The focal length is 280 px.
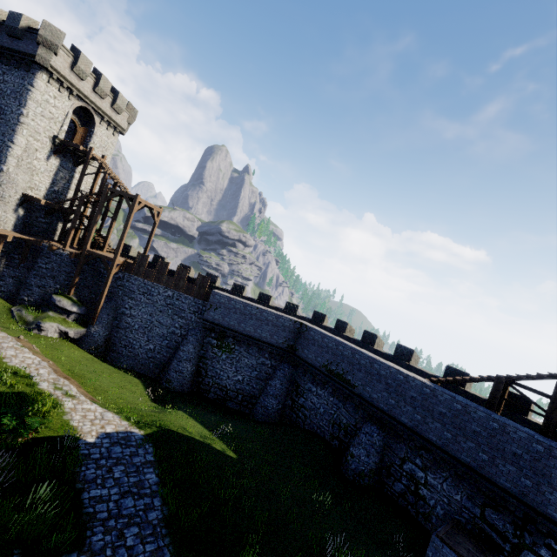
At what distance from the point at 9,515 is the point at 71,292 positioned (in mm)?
20803

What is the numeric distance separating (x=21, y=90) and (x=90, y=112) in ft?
19.6

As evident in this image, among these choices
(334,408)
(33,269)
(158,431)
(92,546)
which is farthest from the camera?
(33,269)

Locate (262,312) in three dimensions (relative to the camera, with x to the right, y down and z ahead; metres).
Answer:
(-1.35, 2.81, 23.38)

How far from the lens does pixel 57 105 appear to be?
82.3 feet

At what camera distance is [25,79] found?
75.7ft

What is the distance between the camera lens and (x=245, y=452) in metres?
15.3

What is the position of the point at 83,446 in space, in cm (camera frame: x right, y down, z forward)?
(-807, 699, 1155)

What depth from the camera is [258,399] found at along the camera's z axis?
2292cm

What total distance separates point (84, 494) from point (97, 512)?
0.89 m

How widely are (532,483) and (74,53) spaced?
42.2m

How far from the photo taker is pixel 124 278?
25.3 metres

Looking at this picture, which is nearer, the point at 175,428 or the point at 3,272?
the point at 175,428

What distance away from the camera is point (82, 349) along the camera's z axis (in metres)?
23.4

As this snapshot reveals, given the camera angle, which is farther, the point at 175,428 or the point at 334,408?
the point at 334,408

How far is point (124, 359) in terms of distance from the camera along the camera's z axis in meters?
25.0

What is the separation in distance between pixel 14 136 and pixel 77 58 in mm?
8836

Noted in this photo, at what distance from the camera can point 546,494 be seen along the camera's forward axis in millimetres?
10914

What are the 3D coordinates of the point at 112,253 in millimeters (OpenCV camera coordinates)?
(-16566, -2478, 27828)

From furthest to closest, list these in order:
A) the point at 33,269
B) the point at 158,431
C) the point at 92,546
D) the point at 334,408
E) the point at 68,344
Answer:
the point at 33,269, the point at 68,344, the point at 334,408, the point at 158,431, the point at 92,546

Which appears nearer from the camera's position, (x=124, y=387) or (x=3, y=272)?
(x=124, y=387)

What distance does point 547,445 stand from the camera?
11234 millimetres

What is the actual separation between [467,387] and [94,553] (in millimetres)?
19636
